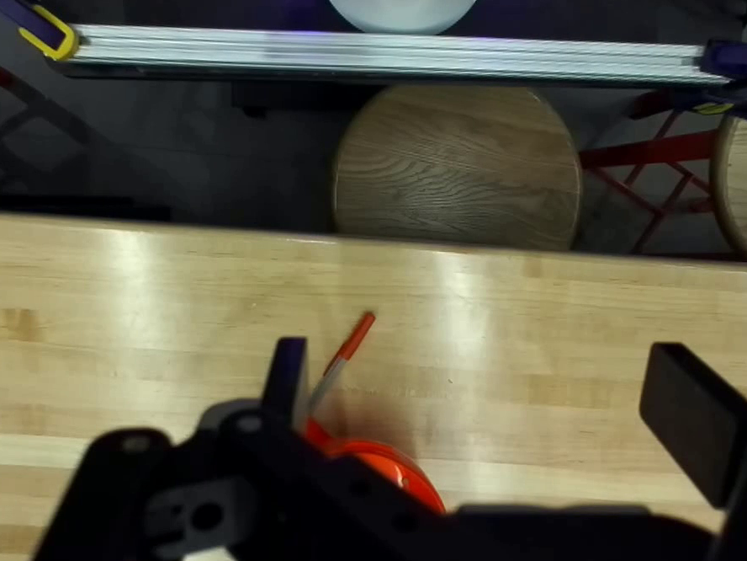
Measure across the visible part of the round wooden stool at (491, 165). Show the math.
True size ≈ 31.5 cm
Edge pixels: (339, 153), (578, 172)
Size in pixels = √((578 − 339)² + (172 − 153)²) = 240 px
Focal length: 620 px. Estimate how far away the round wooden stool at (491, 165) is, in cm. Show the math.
Distance from the camera = focal length × true size ÷ size in pixels = 620 × 31.5 ÷ 240 = 81.4 cm
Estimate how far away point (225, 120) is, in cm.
141.6
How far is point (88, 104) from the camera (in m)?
1.411
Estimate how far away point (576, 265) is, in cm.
50.5
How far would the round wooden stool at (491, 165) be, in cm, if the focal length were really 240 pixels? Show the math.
Distance from the camera = focal length × true size ÷ size in pixels = 240 × 31.5 ÷ 240 = 31.5 cm
